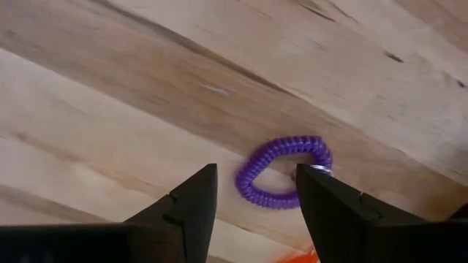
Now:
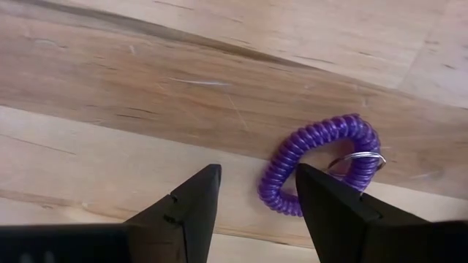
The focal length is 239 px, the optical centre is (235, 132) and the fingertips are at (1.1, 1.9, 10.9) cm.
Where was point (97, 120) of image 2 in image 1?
[125, 98]
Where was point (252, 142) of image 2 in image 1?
[237, 141]
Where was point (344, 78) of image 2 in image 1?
[315, 108]
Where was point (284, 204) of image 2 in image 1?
[253, 194]
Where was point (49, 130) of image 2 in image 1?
[84, 97]
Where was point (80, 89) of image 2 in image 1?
[119, 72]
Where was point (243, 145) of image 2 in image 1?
[230, 142]
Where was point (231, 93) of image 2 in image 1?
[231, 100]
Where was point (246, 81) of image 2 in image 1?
[244, 94]
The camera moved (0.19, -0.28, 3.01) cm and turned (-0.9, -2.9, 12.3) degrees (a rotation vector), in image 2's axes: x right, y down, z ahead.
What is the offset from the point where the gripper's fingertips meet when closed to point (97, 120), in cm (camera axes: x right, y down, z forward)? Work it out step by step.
Same point in image 1: (125, 98)
Lens distortion: small
Corrected for the turn = (125, 98) rotated by (0.9, 2.9, -12.3) degrees = (134, 117)
Shift in x = 134 − 97 = 37 px
Pixels from centre = 134 − 235 = -101 px
Depth = (focal length × move right − pixels from centre × move ahead) / shift = (239 × 0.19 − (-101) × 3.01) / 37 = (45.41 − (-304.01)) / 37 = 349.42 / 37 = 9.4 cm
Right of the camera = (x − centre x) × depth / focal length = (97 − 235) × 9.4 / 239 = -5.4 cm
Down from the camera = (y − centre y) × depth / focal length = (120 − 132) × 9.4 / 239 = -0.5 cm
From the fingertips = (right, down, depth) − fingertips = (-5.4, -0.5, 9.4) − (1.1, 1.9, 10.9) = (-6.5, -2.4, -1.5) cm
Would closing now pinch that exact spot? no
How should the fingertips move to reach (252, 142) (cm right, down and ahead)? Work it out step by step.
Same point in image 1: (237, 141)
Lens distortion: small
Corrected for the turn = (237, 141) rotated by (0.9, 2.9, -12.3) degrees = (250, 135)
Shift in y = 135 − 142 = -7 px, too small to triangulate
Estimated depth ≈ 10.5 cm
Right of the camera = (x − centre x) × depth / focal length = (252 − 235) × 10.5 / 239 = 0.7 cm
Down from the camera = (y − centre y) × depth / focal length = (142 − 132) × 10.5 / 239 = 0.4 cm
From the fingertips = (right, down, depth) − fingertips = (0.7, 0.4, 10.5) − (1.1, 1.9, 10.9) = (-0.4, -1.5, -0.4) cm
Would closing now pinch that exact spot? maybe
